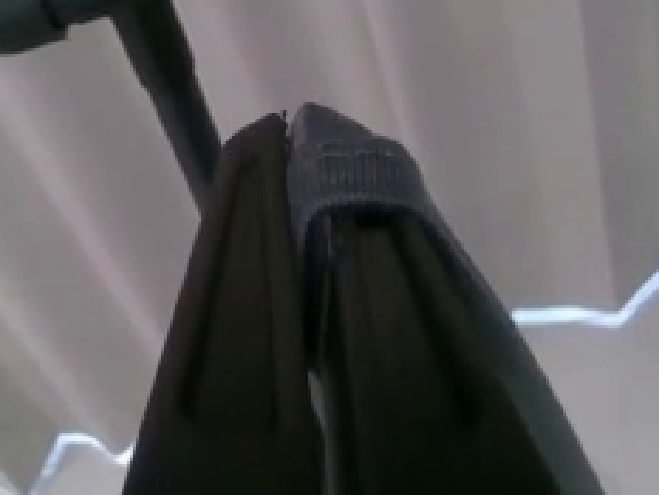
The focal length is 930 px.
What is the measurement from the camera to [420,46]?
110.7cm

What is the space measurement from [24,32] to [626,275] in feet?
4.250

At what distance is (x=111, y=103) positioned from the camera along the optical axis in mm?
1095

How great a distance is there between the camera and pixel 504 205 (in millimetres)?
1337

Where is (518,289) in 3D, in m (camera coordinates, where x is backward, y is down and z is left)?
(-1.474, 0.062, -0.286)

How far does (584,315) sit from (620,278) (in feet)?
0.282

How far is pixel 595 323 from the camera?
1495mm

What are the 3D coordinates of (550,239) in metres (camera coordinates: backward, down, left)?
(-1.400, -0.015, -0.317)

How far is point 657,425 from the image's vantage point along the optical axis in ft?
4.524

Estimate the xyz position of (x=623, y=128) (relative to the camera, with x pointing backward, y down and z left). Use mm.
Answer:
(-1256, -159, -382)

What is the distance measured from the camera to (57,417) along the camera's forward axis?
1.507m

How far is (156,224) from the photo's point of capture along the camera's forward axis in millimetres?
1240

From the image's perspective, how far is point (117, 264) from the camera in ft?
4.101

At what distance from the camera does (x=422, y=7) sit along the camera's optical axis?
1072 millimetres

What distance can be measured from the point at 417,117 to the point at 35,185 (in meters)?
0.496
